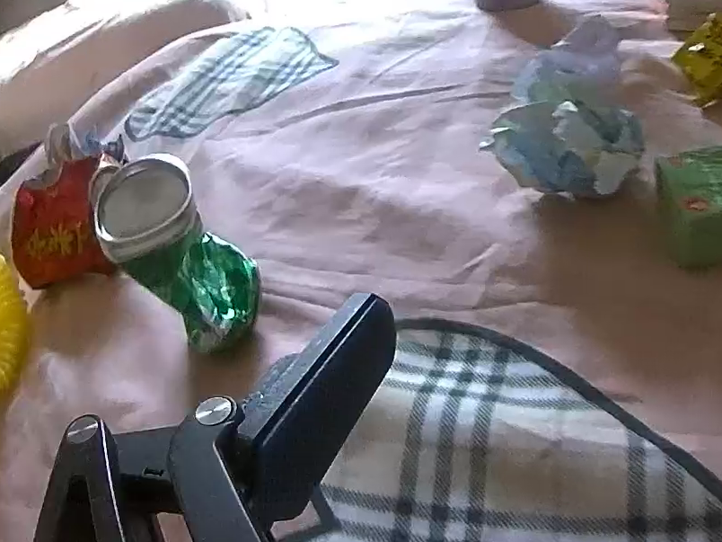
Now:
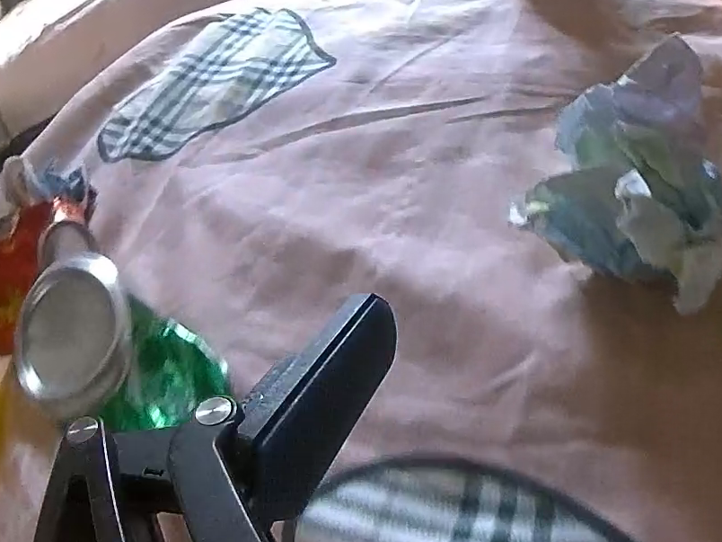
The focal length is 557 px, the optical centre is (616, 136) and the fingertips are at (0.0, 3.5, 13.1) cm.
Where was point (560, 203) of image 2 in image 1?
[517, 130]
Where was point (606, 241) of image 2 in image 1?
[550, 157]
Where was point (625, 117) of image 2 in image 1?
[563, 70]
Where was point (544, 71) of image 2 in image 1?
[509, 66]
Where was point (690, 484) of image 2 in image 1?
[613, 331]
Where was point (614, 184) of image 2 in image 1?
[553, 111]
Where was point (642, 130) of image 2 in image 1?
[575, 78]
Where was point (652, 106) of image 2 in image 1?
[581, 61]
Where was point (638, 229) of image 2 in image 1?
[568, 133]
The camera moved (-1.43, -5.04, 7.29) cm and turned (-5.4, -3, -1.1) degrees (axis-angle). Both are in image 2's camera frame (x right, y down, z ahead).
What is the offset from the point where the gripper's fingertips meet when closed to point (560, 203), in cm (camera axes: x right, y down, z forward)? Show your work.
Same point in image 1: (517, 130)
Lens distortion: small
Without the rotation = (517, 130) rotated by (5.4, 3, 1.1) degrees = (547, 76)
Parallax in y = 76 - 203 = -127 px
Pixels from centre = 76 - 136 = -60 px
Depth = (focal length * move down - pixels from centre * move ahead) / parallax = (557 * (-5.04) - (-60) * 7.29) / (-127) = (-2807.28 - (-437.4)) / (-127) = -2369.88 / (-127) = 18.7 cm
Right of the camera = (x - centre x) * depth / focal length = (560 - 616) * 18.7 / 557 = -1.9 cm
Down from the camera = (y - centre y) * depth / focal length = (203 - 136) * 18.7 / 557 = 2.2 cm
From the fingertips = (right, down, depth) - fingertips = (-1.9, 2.2, 18.7) - (0.0, 3.5, 13.1) = (-1.9, -1.3, 5.6) cm
Between the fingers? no
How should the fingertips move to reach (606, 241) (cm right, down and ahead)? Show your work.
Same point in image 1: (550, 157)
Lens distortion: small
Without the rotation = (550, 157) rotated by (5.4, 3, 1.1) degrees = (580, 103)
Parallax in y = 103 - 241 = -138 px
Pixels from centre = 103 - 136 = -33 px
Depth = (focal length * move down - pixels from centre * move ahead) / parallax = (557 * (-5.04) - (-33) * 7.29) / (-138) = (-2807.28 - (-240.57)) / (-138) = -2566.71 / (-138) = 18.6 cm
Right of the camera = (x - centre x) * depth / focal length = (606 - 616) * 18.6 / 557 = -0.3 cm
Down from the camera = (y - centre y) * depth / focal length = (241 - 136) * 18.6 / 557 = 3.5 cm
From the fingertips = (right, down, depth) - fingertips = (-0.3, 3.5, 18.6) - (0.0, 3.5, 13.1) = (-0.3, 0.0, 5.5) cm
Between the fingers? no
